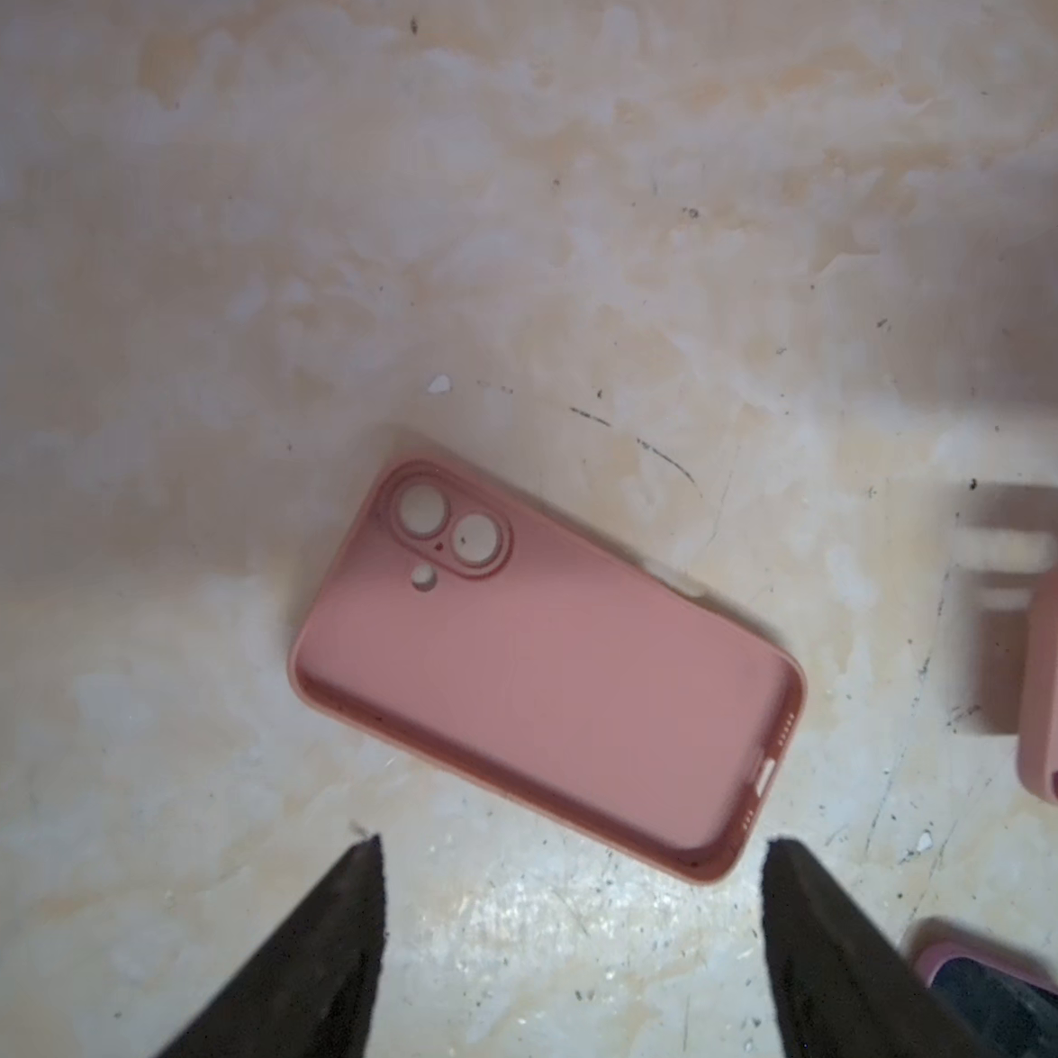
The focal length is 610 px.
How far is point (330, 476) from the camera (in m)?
0.179
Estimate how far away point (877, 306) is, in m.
0.216
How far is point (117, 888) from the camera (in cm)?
16.6
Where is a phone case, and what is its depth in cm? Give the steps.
Position in the image: (529, 663)
Edge pixels: (335, 561), (776, 766)
Apparent size = √((776 - 335)² + (766 - 561)²) = 486 px
Actual size ≈ 15.4 cm
Depth = focal length × actual size / apparent size = 610 × 15.4 / 486 = 19.3 cm
